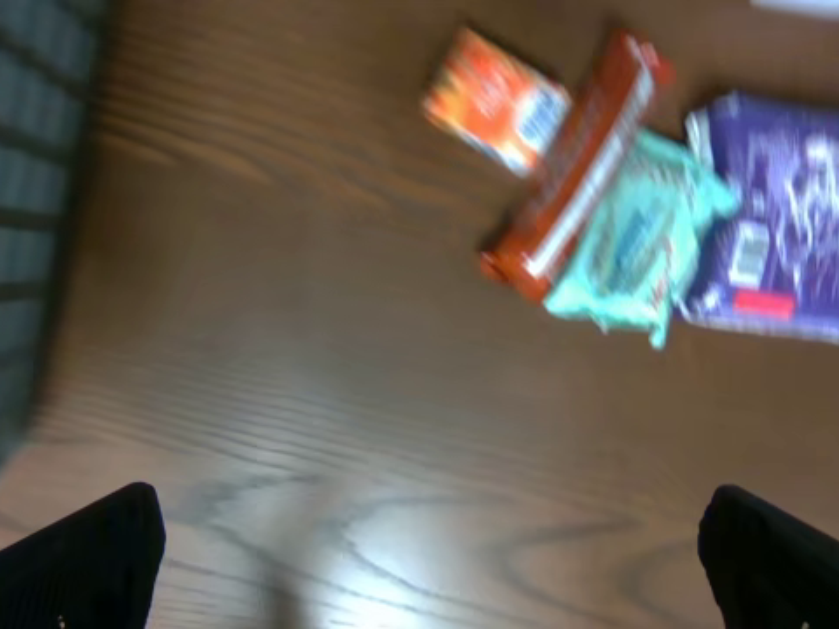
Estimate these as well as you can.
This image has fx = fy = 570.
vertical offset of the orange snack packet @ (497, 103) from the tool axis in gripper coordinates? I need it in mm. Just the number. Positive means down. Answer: -36
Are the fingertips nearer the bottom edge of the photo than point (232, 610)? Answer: no
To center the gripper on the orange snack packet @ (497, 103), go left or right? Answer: right
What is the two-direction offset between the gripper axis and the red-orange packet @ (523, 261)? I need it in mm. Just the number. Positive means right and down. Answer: [59, 53]
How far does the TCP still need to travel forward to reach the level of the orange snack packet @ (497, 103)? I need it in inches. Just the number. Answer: 11.4
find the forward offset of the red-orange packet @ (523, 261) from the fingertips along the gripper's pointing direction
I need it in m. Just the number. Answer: 0.261
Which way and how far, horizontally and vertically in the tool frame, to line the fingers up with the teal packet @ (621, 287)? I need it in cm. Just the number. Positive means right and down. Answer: [11.8, 6.6]
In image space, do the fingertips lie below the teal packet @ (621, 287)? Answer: yes
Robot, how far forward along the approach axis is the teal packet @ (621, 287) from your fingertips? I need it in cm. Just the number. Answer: 25.0
